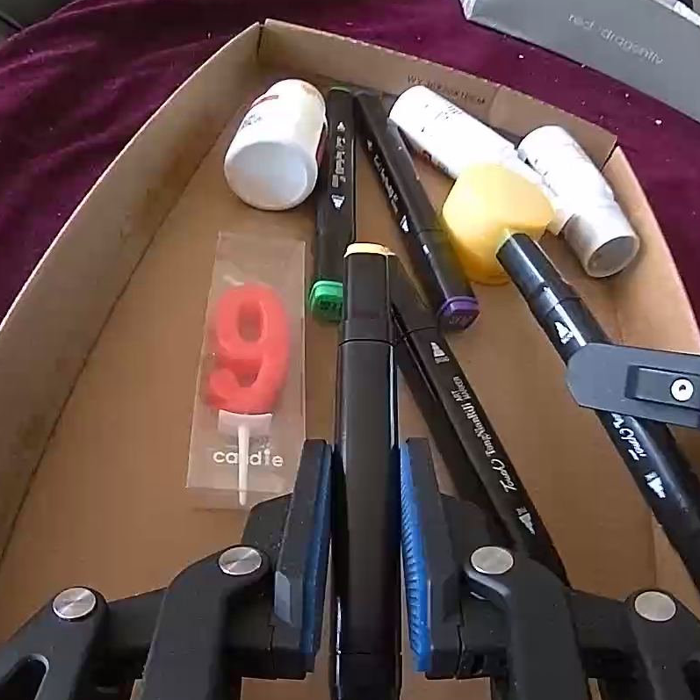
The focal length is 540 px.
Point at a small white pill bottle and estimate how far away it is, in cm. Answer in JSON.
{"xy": [273, 154], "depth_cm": 17.6}
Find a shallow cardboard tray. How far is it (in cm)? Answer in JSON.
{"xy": [23, 395], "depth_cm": 11.1}
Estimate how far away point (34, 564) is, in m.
0.104
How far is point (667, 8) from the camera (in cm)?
37.3
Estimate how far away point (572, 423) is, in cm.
17.3
